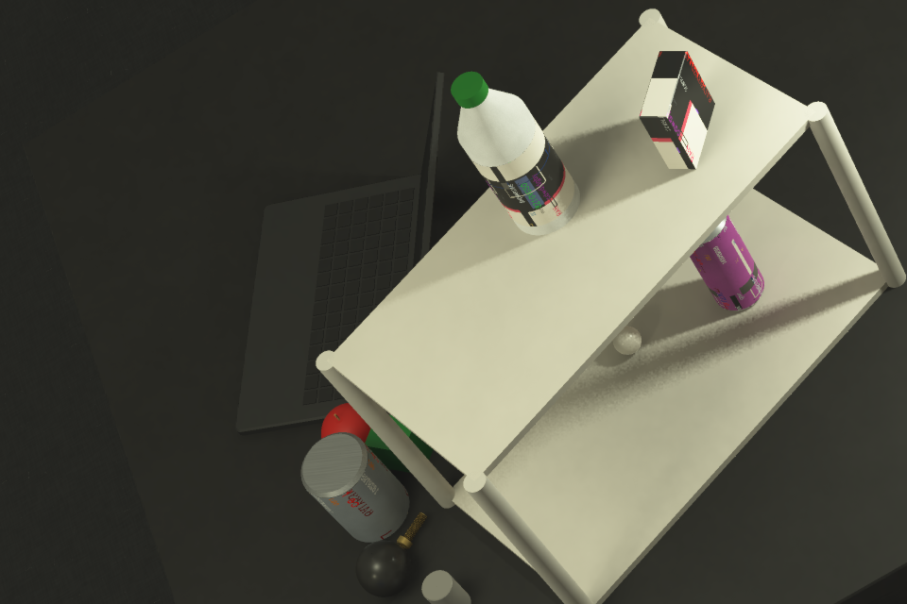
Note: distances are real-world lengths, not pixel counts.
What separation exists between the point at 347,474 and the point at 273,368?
0.912ft

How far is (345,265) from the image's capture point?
8.338ft

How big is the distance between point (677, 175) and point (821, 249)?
296 millimetres

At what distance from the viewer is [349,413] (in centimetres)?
237.1

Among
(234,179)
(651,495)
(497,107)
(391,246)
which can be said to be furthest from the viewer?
(234,179)

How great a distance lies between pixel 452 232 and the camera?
2.137 metres

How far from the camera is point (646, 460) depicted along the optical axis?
7.388 feet

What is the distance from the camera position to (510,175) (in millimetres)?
2016

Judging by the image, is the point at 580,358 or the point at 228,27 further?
the point at 228,27

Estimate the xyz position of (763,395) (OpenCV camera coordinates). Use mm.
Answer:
(304, 92, 2236)

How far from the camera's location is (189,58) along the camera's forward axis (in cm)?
284.6

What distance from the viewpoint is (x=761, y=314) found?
228.7 cm

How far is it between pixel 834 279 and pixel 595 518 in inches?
13.30

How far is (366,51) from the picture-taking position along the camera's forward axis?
272.6 centimetres

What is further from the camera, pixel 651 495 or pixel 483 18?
pixel 483 18

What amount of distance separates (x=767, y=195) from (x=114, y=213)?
0.828 m

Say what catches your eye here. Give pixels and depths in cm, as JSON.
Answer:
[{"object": "box", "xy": [677, 109], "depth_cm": 201.6}, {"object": "bolt", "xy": [411, 531], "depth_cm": 231.8}]

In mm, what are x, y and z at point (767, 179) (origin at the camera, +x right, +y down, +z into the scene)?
(328, -128, 2384)
